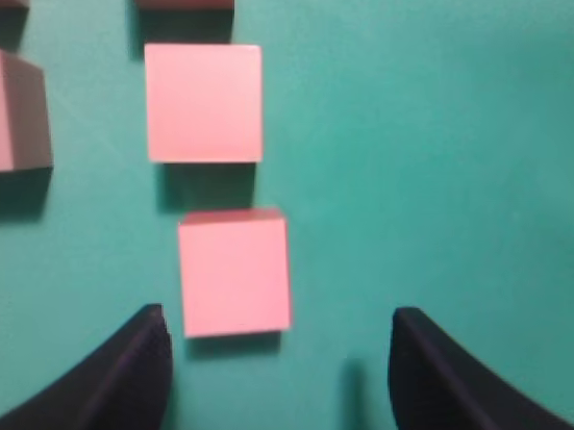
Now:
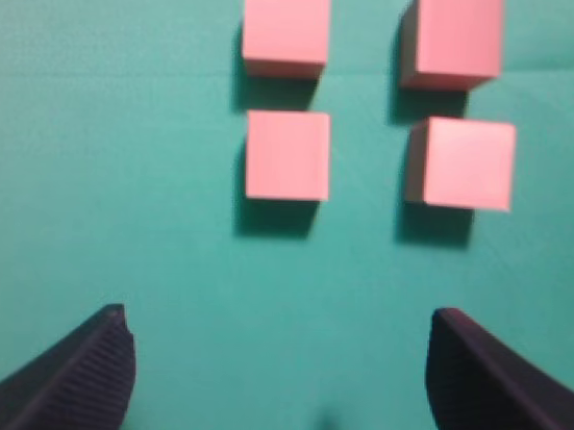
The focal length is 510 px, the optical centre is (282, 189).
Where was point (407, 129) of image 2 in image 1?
hidden
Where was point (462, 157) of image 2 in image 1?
[193, 95]
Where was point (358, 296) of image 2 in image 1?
[121, 284]
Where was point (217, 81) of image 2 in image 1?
out of view
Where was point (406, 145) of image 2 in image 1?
hidden
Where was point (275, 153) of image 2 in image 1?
out of view
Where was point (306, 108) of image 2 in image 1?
[16, 46]
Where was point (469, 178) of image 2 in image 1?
[206, 122]
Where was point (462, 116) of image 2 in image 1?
[227, 40]
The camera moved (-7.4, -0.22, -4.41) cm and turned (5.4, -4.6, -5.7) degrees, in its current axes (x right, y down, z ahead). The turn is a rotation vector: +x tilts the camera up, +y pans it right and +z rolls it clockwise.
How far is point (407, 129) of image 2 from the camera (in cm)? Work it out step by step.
In image 1: hidden, so can't triangulate
Depth ~ 21.1 cm
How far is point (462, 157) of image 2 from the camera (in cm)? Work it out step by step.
In image 1: (193, 95)
Lens distortion: small
Without the rotation = (193, 95) rotated by (-5.4, 4.6, 5.7) degrees = (243, 138)
Shift in x = 243 - 462 = -219 px
Pixels from centre = 243 - 282 = -39 px
Depth = (focal length * move right - pixels from centre * move ahead) / shift = (510 * (-7.4) - (-39) * (-4.41)) / (-219) = (-3774 - 171.99) / (-219) = -3945.99 / (-219) = 18.0 cm
